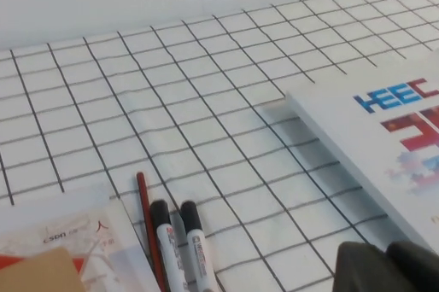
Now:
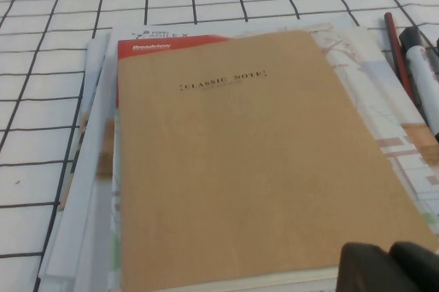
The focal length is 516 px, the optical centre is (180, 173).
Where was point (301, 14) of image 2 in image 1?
[63, 182]
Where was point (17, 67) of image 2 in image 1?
out of view
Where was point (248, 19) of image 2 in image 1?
[12, 196]
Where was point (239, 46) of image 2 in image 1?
[2, 282]
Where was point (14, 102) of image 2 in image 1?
out of view
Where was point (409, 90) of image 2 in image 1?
[161, 279]
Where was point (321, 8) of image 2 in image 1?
[81, 170]
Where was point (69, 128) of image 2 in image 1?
out of view
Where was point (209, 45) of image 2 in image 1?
out of view
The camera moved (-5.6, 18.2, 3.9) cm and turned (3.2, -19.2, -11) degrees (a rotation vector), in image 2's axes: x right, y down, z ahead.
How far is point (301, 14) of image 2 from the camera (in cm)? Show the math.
In image 1: (63, 182)
Lens distortion: small
With the camera's turn undone = (63, 182) rotated by (-3.2, 19.2, 11) degrees = (235, 205)
Shift in y = 205 - 14 = 191 px
Pixels from centre = 205 - 173 = 32 px
Depth = (focal length * move down - pixels from centre * move ahead) / shift = (516 * 18.2 - 32 * 3.9) / 191 = (9391.2 - 124.8) / 191 = 9266.4 / 191 = 48.5 cm
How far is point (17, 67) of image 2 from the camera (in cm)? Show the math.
In image 1: out of view, so can't triangulate
Depth by eye ≈ 45.0 cm
